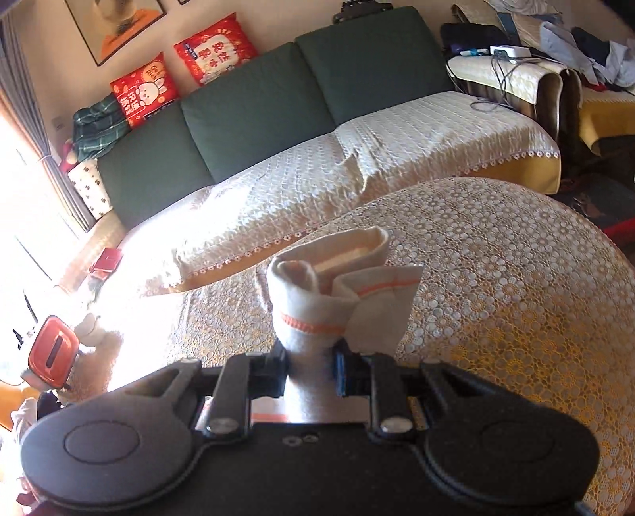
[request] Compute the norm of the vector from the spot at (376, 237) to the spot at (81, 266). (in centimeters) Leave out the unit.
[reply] 149.2
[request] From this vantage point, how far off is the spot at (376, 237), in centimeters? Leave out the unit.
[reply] 14.2
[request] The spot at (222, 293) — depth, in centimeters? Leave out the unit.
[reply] 53.5
